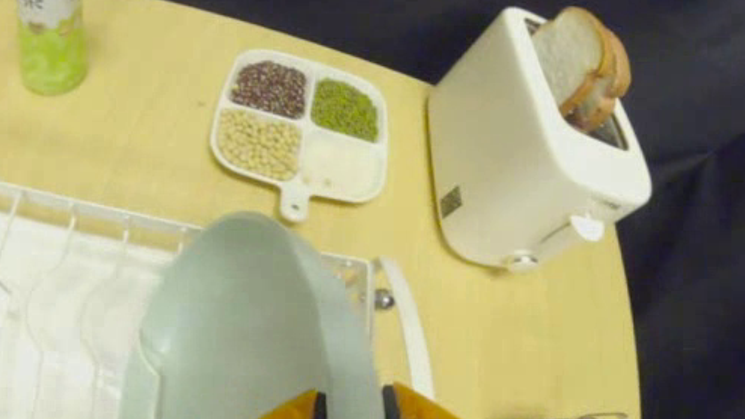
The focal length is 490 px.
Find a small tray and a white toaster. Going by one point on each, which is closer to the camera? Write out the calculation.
Small tray: at (341, 162), depth: about 46.1 cm
White toaster: at (536, 181), depth: about 35.6 cm
Compare the depths: 35.6 < 46.1
Closer to the camera: white toaster
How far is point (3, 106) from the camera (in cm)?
34.2
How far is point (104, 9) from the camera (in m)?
0.453
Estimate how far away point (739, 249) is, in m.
0.663
